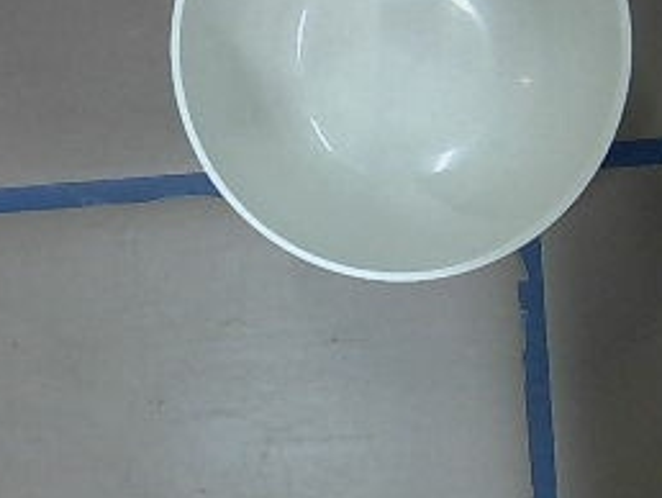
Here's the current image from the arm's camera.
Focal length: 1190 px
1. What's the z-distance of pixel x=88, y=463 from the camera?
The depth is 49.1 cm.
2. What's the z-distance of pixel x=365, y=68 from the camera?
The depth is 45.5 cm.
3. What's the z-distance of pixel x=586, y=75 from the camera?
The depth is 39.8 cm.
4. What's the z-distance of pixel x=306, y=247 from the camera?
The depth is 40.3 cm.
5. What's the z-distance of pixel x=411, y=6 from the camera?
The depth is 44.6 cm.
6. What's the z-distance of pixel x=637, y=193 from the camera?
The depth is 44.9 cm.
